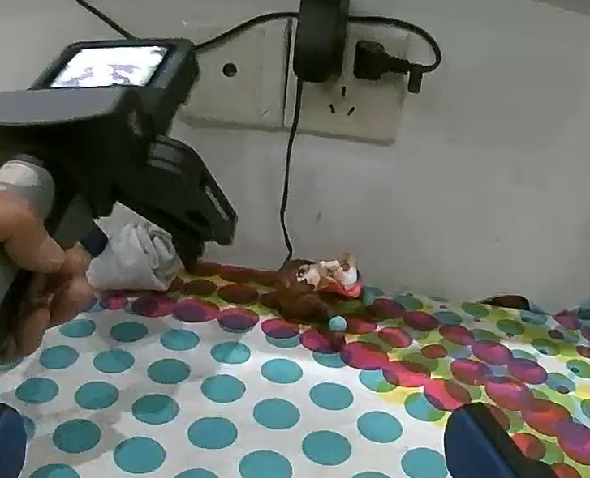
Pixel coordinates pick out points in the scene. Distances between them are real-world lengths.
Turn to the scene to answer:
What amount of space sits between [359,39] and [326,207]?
0.434 feet

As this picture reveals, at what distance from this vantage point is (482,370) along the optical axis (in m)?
0.301

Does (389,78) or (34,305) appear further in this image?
(389,78)

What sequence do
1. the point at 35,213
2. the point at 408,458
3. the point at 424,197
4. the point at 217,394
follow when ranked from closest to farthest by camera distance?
the point at 35,213 → the point at 408,458 → the point at 217,394 → the point at 424,197

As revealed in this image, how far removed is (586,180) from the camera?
351 mm

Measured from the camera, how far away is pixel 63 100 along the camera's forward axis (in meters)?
0.182

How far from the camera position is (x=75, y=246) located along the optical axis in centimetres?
21.2

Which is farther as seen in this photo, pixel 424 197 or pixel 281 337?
pixel 424 197

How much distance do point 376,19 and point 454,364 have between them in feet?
0.795

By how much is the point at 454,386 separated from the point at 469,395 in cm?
1.2

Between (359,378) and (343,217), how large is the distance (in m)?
0.145

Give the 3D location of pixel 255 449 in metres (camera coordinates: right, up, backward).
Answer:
(-0.017, -0.100, -0.223)

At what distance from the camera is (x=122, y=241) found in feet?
1.062

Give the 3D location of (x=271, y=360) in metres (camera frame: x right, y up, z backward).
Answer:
(-0.013, -0.073, -0.294)

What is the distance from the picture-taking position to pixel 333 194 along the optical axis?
387 mm

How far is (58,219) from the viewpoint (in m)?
0.192

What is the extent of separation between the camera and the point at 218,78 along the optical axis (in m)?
0.363

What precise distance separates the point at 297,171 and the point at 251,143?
0.042m

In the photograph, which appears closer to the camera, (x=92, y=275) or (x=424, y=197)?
(x=92, y=275)

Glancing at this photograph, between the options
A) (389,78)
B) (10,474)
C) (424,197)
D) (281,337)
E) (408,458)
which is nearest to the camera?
(10,474)

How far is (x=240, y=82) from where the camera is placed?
36.2cm

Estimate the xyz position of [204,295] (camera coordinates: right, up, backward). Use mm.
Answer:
(-66, -41, -359)

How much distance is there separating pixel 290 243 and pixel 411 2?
8.30 inches
